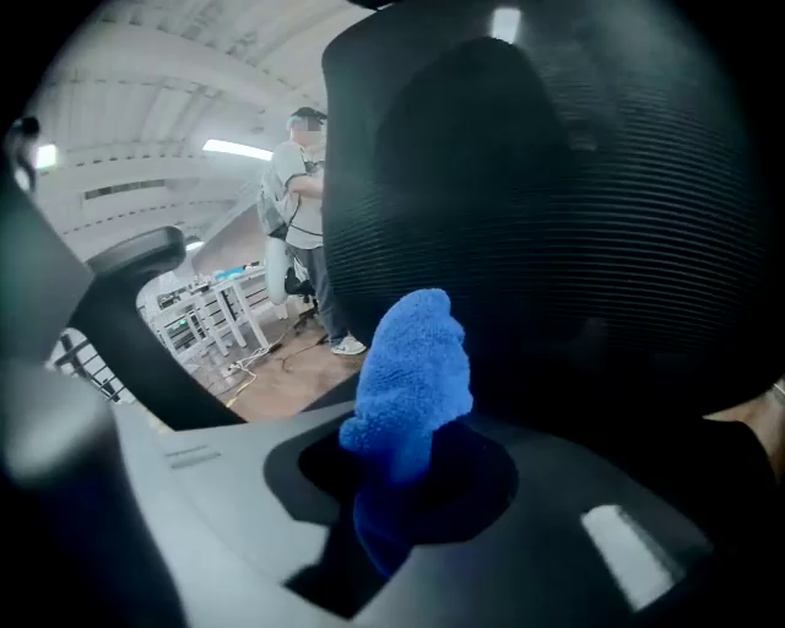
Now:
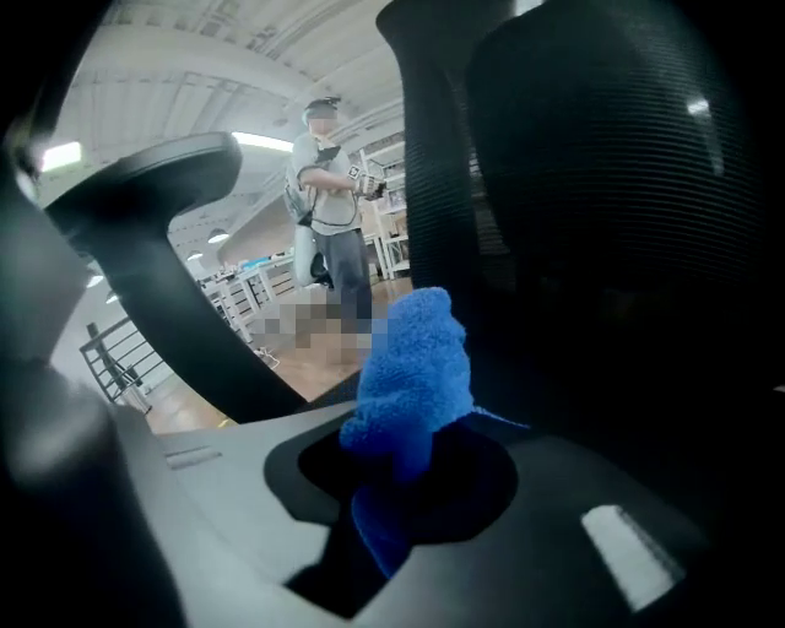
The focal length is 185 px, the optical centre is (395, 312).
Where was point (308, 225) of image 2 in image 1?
[281, 237]
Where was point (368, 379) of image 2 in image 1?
on the gripper
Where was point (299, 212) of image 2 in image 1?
[272, 224]
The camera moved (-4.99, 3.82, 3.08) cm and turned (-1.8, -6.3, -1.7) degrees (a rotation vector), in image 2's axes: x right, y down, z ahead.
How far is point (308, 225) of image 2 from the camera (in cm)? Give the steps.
Same point in image 1: (281, 237)
Lens distortion: too large to triangulate
Depth by eye ≈ 105.2 cm
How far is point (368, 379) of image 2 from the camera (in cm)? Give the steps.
Same point in image 1: it moves with the camera, so can't triangulate
Depth by eye ≈ 7.8 cm
